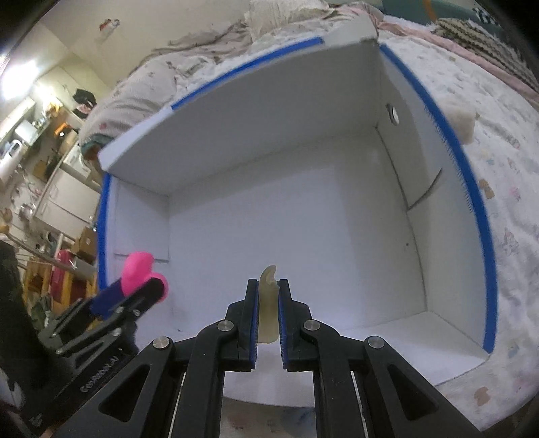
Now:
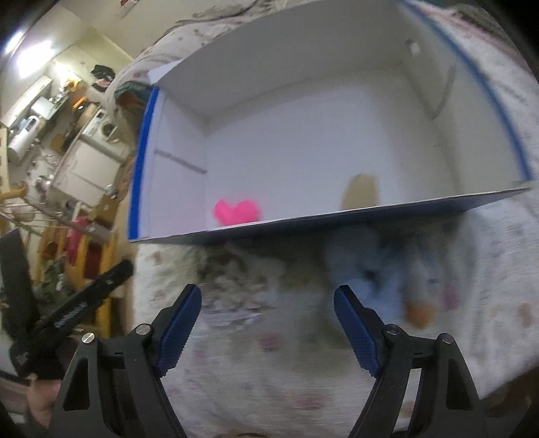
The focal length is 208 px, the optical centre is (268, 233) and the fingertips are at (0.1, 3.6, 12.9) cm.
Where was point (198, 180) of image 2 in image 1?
[161, 270]
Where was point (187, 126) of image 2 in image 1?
[145, 213]
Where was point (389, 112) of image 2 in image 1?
[357, 200]
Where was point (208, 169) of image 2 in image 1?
[170, 258]
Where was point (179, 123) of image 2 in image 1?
[137, 213]
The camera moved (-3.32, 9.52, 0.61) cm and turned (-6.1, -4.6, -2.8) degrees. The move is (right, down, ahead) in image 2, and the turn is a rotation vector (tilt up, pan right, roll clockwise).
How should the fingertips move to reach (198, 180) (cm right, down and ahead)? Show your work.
In image 1: (161, 270)
Lens distortion: too large to triangulate
Depth by eye ≈ 28.2 cm
Right of the camera ≈ -10.1 cm
Down from the camera ≈ -7.7 cm
Offset = (right, down, depth) - fingertips = (-10.1, -7.7, 28.2) - (0.1, 3.6, 12.9) = (-10.2, -11.3, 15.3) cm
Between the fingers? no
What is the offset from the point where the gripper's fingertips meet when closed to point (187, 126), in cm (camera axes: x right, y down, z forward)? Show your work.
In image 1: (145, 213)
Lens distortion: too large to triangulate
Depth by eye ≈ 26.6 cm
Right of the camera ≈ -12.2 cm
Down from the camera ≈ -16.1 cm
Offset = (right, down, depth) - fingertips = (-12.2, -16.1, 26.6) - (0.1, 3.6, 12.9) = (-12.3, -19.7, 13.7) cm
Between the fingers? no
